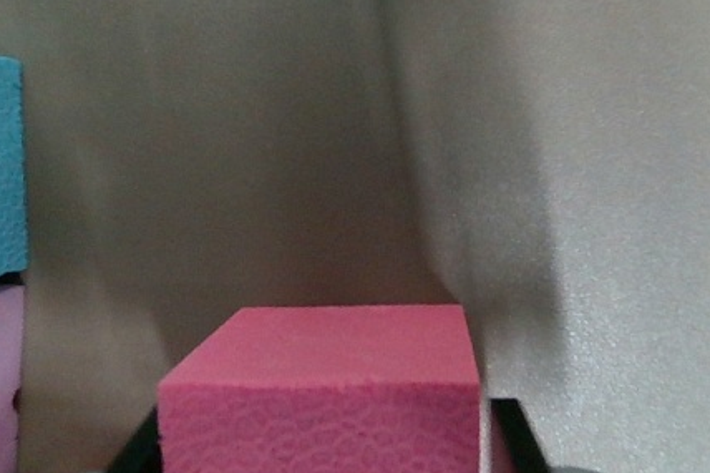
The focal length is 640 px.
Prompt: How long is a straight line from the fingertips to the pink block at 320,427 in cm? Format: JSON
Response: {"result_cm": 5.3}

